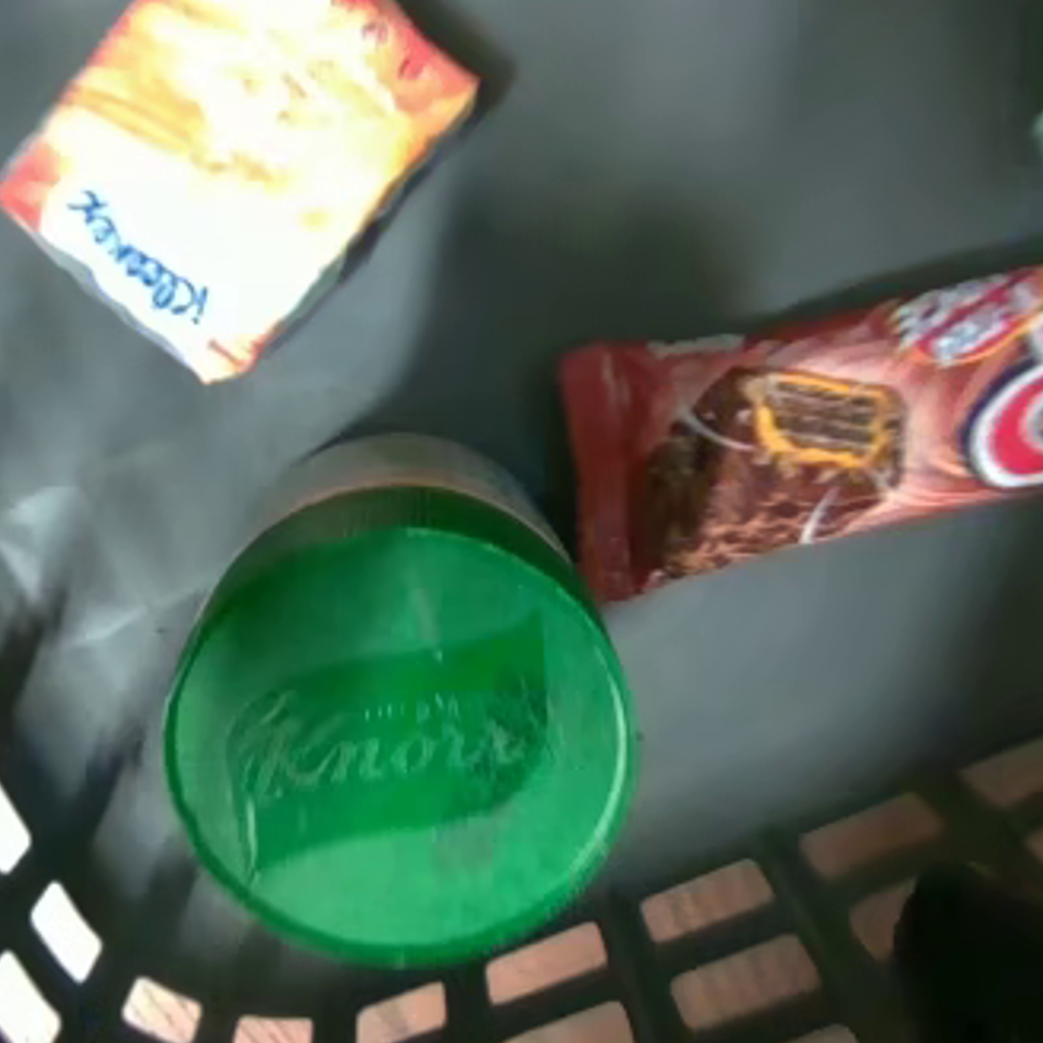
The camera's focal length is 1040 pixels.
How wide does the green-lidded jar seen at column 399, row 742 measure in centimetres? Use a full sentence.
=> Side to side, the width of the green-lidded jar seen at column 399, row 742 is about 6.4 cm.
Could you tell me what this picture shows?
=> A dark slotted basket seen from above holds a Knorr jar with a green lid, a Kleenex packet and a red-brown wrapped chocolate snack.
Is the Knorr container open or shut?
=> Shut, lid on
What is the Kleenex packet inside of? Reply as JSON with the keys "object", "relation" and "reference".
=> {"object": "Kleenex packet", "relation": "in", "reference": "dark basket with slotted sides"}
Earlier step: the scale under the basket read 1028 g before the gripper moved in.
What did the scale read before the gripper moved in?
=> 1028 g
